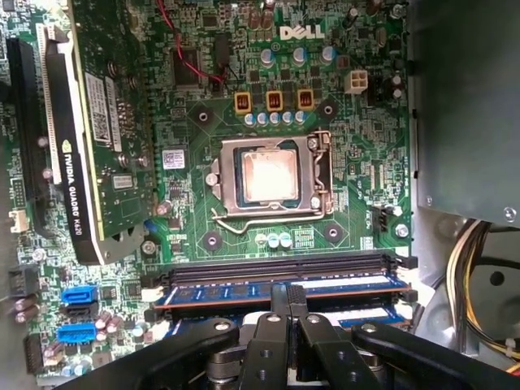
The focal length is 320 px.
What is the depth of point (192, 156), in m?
0.194
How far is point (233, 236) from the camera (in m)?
0.198
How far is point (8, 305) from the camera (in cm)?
18.5
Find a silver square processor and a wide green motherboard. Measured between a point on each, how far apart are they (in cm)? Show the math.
Silver square processor: pixel (268, 175), depth ≈ 19.1 cm
Wide green motherboard: pixel (341, 171), depth ≈ 19.7 cm
Offset in the image plane ≈ 4.5 cm
Depth offset = 19.7 - 19.1 = 0.6 cm
Straight-line distance = √(offset in the image plane² + depth offset²) = √(4.5² + 0.6²) = 4.5 cm
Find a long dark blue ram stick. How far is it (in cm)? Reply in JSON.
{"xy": [250, 291], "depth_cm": 18.3}
